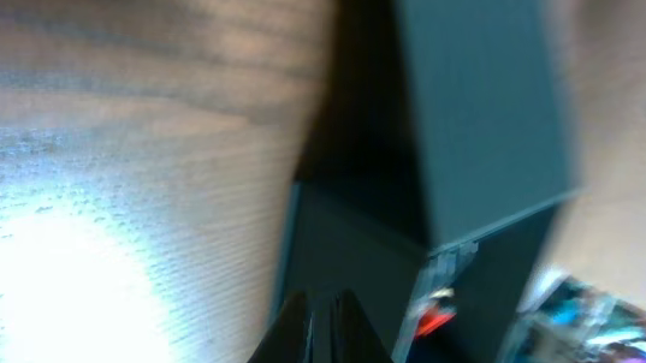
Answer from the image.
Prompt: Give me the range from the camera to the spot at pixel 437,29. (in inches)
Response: It's roughly 6.0 in from the lens.

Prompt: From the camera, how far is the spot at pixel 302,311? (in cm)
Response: Close to 7.9 cm.

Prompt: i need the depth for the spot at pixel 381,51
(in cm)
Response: 20.5 cm.

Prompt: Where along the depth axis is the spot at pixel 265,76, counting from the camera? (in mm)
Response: 162 mm or so.

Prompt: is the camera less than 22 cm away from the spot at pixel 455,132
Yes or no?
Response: Yes

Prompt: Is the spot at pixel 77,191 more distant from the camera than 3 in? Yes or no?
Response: Yes

